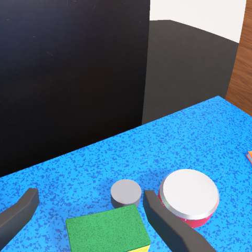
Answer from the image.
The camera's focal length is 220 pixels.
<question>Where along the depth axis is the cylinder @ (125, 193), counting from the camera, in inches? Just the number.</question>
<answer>11.4</answer>
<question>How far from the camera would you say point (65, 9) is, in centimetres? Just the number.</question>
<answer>53.5</answer>
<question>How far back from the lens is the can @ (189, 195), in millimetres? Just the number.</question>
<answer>272</answer>
